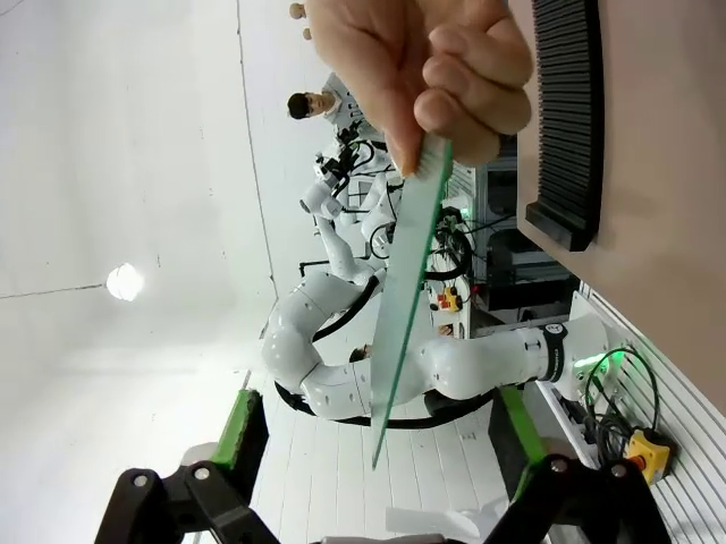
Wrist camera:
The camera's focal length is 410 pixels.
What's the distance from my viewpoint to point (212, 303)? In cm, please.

560.8

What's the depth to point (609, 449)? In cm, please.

72.1

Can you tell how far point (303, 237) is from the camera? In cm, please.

538.8

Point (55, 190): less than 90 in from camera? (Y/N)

N

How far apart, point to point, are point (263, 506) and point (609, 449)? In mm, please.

2613

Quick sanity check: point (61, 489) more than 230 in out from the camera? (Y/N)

N

